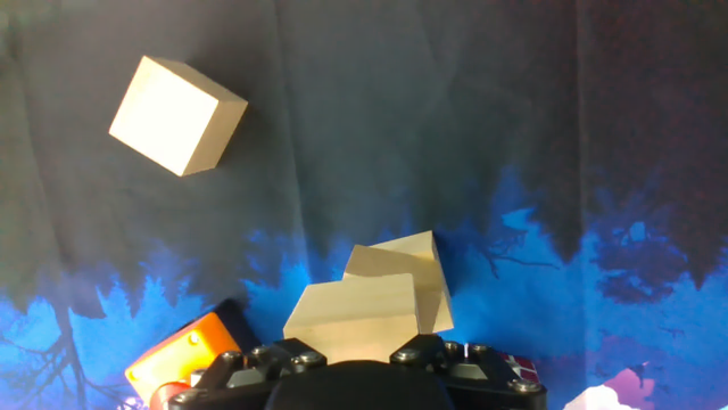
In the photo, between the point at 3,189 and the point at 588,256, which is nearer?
the point at 588,256

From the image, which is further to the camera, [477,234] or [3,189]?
[3,189]

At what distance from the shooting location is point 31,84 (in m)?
0.422

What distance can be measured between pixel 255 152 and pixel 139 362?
18.2cm

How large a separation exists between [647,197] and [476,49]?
0.168 metres

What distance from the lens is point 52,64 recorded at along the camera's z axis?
16.43 inches

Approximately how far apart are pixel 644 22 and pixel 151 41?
1.200 feet

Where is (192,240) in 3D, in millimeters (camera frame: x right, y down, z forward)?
(-147, 34, 432)

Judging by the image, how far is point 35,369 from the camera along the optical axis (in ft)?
1.547

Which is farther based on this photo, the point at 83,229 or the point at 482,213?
the point at 83,229

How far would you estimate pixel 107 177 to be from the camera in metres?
0.430

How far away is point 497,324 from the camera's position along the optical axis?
0.415 metres

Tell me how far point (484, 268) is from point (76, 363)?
371 mm

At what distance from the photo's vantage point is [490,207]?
0.399m

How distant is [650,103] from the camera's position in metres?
0.372

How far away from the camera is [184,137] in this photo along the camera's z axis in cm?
35.6

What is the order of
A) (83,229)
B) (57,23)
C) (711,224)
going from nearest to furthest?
1. (711,224)
2. (57,23)
3. (83,229)

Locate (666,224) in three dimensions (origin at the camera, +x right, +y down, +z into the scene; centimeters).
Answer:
(22.3, 1.8, 38.6)

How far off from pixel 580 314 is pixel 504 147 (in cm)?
14.6

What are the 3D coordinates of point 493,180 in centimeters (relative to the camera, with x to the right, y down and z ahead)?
(9.6, -1.5, 39.5)

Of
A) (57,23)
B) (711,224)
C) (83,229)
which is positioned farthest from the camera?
(83,229)

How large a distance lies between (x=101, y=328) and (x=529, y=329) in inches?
14.45

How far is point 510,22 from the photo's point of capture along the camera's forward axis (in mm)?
372
